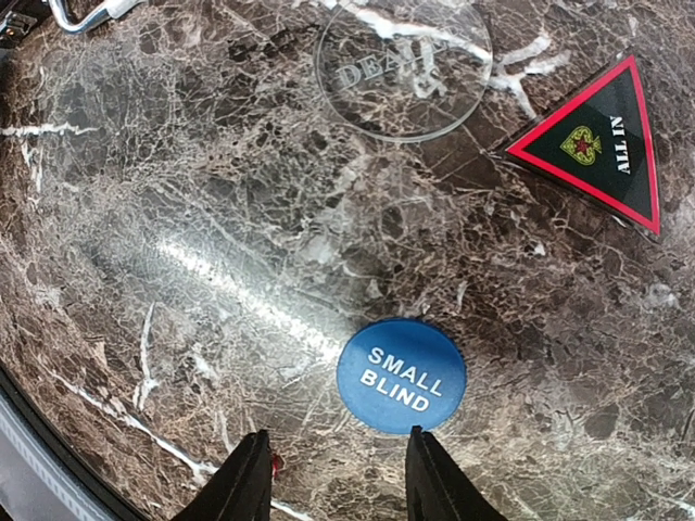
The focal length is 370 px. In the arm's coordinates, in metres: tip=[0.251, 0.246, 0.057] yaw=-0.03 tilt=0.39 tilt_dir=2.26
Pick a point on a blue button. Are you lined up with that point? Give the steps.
Blue button: pixel (402, 369)
Where the gripper would land: (369, 382)
Error right in the picture ≈ 0.013 m
Error up in the picture ≈ 0.006 m
Picture right, in the arm's axes = (cos(yaw), sin(yaw)) = (cos(-0.03), sin(-0.03)) = (1.000, -0.030)
Picture up, in the arm's axes = (-sin(yaw), cos(yaw)) = (0.030, 1.000)
Move = error right * picture right + error up * picture up = 0.013 * (1.000, -0.030) + 0.006 * (0.030, 1.000) = (0.013, 0.006) m
Goal = tip + move = (0.251, 0.246) + (0.013, 0.006) = (0.264, 0.252) m
Distance to move = sqrt(0.013^2 + 0.006^2) = 0.014 m
Lined up (within 0.02 m)? 0.014 < 0.02, so yes
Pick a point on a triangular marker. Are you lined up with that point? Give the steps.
Triangular marker: pixel (594, 143)
Where the gripper would land: (369, 382)
Error right in the picture ≈ 0.073 m
Error up in the picture ≈ 0.087 m
Picture right, in the arm's axes = (cos(yaw), sin(yaw)) = (cos(-0.03), sin(-0.03)) = (1.000, -0.030)
Picture up, in the arm's axes = (-sin(yaw), cos(yaw)) = (0.030, 1.000)
Move = error right * picture right + error up * picture up = 0.073 * (1.000, -0.030) + 0.087 * (0.030, 1.000) = (0.076, 0.085) m
Goal = tip + move = (0.251, 0.246) + (0.076, 0.085) = (0.327, 0.331) m
Distance to move = sqrt(0.076^2 + 0.085^2) = 0.114 m
Lined up (within 0.02 m)? 0.114 >= 0.02, so no
